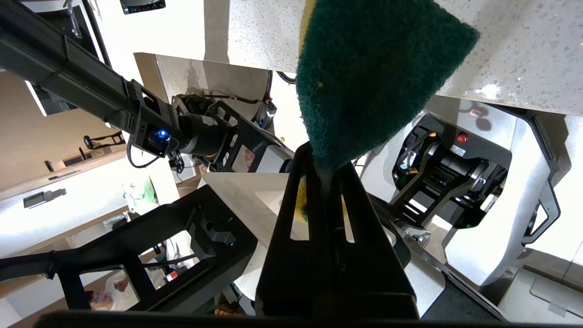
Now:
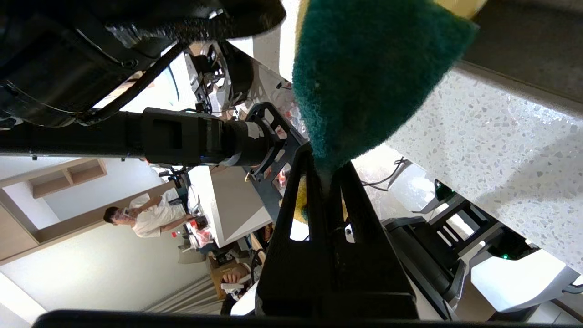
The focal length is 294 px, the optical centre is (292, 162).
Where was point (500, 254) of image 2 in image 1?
[464, 226]
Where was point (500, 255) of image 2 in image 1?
[464, 227]
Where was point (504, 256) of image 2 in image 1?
[467, 226]
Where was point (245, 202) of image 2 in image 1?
hidden
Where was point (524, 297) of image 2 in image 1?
[494, 261]
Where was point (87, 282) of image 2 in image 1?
out of view
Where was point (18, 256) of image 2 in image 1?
out of view
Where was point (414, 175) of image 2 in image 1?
[374, 173]
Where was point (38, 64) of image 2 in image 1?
out of view
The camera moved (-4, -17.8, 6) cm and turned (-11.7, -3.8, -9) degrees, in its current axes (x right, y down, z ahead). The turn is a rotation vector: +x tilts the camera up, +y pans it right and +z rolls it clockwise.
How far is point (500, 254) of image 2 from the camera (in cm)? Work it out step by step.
Same point in image 1: (464, 226)
Lens distortion: small
With the camera's turn undone = (464, 226) rotated by (11.7, 3.8, 9) degrees = (477, 194)
Shift in y = 194 - 254 = -60 px
Pixels from centre = 194 - 162 = 32 px
Depth = (focal length · move down - pixels from centre · move ahead) / shift = (294 · (-17.8) - 32 · 6) / (-60) = (-5233.2 - 192) / (-60) = -5425.2 / (-60) = 90.4 cm
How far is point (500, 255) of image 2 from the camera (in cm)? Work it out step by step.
Same point in image 1: (464, 227)
Lens distortion: small
With the camera's turn undone = (464, 227) rotated by (11.7, 3.8, 9) degrees = (477, 195)
Shift in y = 195 - 255 = -60 px
Pixels from centre = 195 - 162 = 33 px
Depth = (focal length · move down - pixels from centre · move ahead) / shift = (294 · (-17.8) - 33 · 6) / (-60) = (-5233.2 - 198) / (-60) = -5431.2 / (-60) = 90.5 cm
